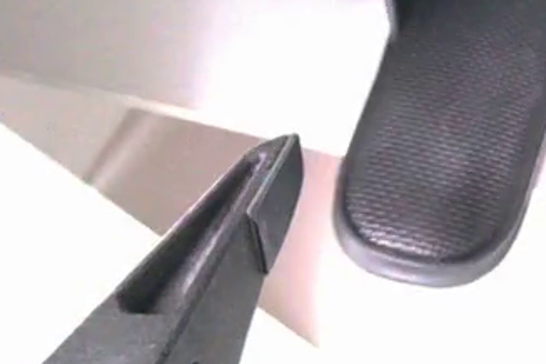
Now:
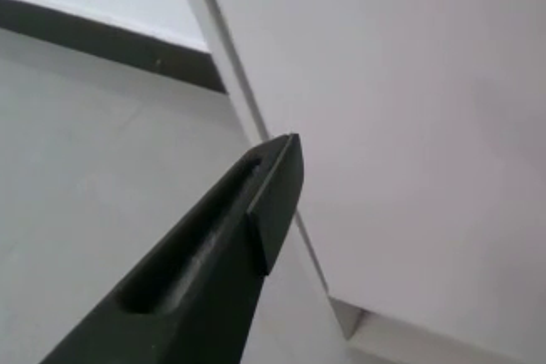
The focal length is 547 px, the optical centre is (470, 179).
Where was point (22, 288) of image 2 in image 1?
out of view
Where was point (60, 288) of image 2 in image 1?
out of view
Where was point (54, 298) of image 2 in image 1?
out of view
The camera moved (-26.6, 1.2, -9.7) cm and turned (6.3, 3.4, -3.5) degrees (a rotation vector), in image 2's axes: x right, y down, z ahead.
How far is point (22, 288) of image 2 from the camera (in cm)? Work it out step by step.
Match in image 1: out of view, so can't triangulate
Estimated depth ≈ 67.4 cm
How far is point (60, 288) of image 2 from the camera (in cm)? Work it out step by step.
Match in image 1: out of view, so can't triangulate
Estimated depth ≈ 67.3 cm
